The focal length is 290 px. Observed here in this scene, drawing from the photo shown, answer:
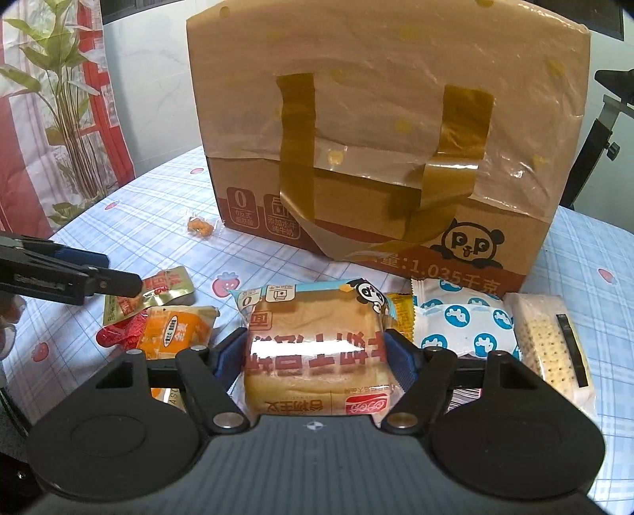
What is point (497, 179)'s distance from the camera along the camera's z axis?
15.1 cm

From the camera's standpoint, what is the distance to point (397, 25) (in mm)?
122

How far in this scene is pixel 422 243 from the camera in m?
0.205

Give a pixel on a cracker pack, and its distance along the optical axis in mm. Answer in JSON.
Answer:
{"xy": [551, 348], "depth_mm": 141}

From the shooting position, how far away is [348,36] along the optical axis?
139mm

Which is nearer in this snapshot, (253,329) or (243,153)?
(253,329)

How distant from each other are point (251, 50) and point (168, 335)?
202 mm

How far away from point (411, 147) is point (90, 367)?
0.286 metres

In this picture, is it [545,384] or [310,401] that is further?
[310,401]

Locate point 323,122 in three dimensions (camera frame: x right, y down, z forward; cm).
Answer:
(0.5, -9.5, 18.5)

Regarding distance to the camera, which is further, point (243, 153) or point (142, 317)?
point (243, 153)

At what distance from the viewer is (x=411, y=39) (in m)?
0.124

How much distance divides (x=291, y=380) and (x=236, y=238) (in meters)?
0.207

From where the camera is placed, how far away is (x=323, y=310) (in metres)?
0.135

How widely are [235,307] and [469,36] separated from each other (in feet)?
0.793

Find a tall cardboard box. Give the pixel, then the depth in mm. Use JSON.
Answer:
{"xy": [380, 131], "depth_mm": 171}

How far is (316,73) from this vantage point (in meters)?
0.164

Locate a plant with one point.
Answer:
[67,99]

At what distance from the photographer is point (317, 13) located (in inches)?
5.30

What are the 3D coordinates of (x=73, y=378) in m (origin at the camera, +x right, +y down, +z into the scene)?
(-0.196, 0.094, 0.166)

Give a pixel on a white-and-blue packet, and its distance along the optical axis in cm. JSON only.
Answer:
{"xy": [459, 321], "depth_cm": 16.1}
